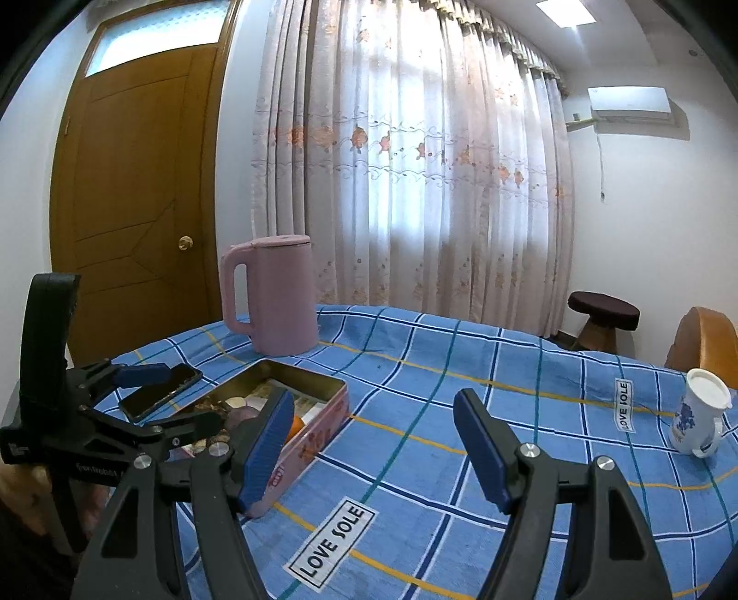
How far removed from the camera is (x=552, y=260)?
6.156ft

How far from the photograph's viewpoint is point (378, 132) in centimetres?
108.4

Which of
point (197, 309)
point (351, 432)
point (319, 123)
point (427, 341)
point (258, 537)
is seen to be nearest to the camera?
point (258, 537)

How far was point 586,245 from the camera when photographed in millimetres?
1886

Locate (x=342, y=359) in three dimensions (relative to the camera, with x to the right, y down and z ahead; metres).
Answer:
(-0.051, 0.074, 0.496)

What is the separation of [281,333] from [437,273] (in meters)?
1.135

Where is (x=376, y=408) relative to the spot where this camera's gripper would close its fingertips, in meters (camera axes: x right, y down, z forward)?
(0.004, 0.085, 0.237)

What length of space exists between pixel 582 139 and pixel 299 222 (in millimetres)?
2528

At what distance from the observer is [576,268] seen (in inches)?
78.94

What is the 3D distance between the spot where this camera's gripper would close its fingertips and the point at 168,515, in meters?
0.102

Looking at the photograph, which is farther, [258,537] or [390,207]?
[390,207]

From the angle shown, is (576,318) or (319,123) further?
(576,318)

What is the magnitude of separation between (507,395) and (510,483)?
358 millimetres

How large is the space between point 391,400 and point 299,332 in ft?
0.753

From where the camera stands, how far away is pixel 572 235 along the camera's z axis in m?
1.906

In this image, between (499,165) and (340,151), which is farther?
(499,165)

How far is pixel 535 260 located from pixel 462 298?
845 mm

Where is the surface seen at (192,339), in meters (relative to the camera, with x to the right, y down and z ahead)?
(-0.365, 0.045, 0.492)

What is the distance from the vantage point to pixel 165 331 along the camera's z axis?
0.955 m

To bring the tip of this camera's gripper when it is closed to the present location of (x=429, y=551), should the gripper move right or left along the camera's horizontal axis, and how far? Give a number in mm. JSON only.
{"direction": "right", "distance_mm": 45}

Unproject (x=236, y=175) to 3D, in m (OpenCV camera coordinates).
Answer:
(-0.527, -0.554, 0.909)

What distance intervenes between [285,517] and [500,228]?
1777 millimetres

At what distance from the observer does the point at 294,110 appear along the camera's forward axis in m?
0.877

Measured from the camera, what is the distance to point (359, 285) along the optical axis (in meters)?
1.222

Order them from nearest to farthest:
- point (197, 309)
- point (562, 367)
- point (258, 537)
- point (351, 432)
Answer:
point (258, 537)
point (351, 432)
point (562, 367)
point (197, 309)

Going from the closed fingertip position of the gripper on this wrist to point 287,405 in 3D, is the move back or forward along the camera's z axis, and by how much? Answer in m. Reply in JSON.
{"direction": "back", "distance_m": 0.023}

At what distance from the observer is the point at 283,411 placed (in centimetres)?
10.1
